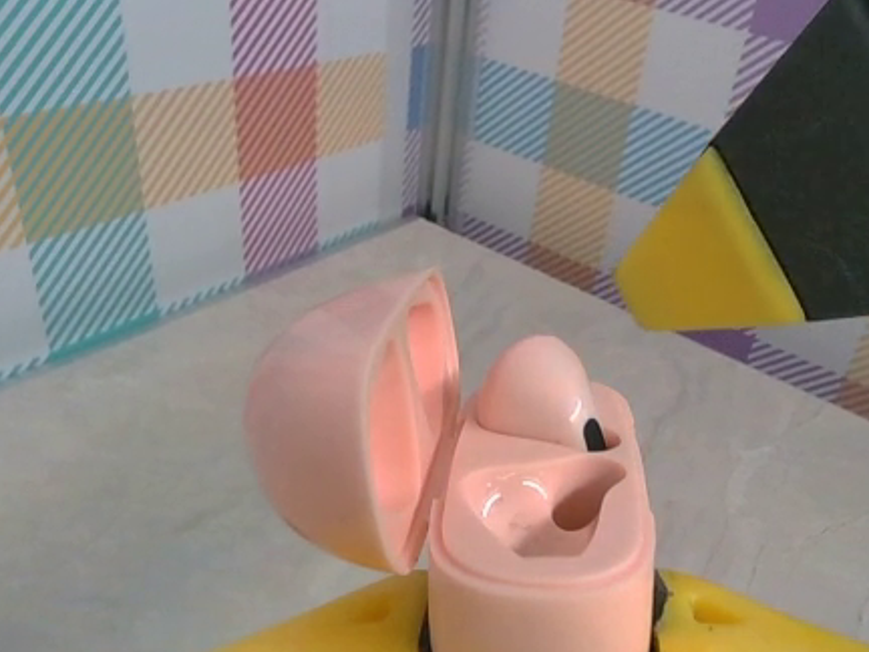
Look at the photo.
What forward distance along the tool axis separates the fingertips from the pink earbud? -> About 0.8 cm.
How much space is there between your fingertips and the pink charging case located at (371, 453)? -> About 3.4 cm.
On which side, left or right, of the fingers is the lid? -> Left.
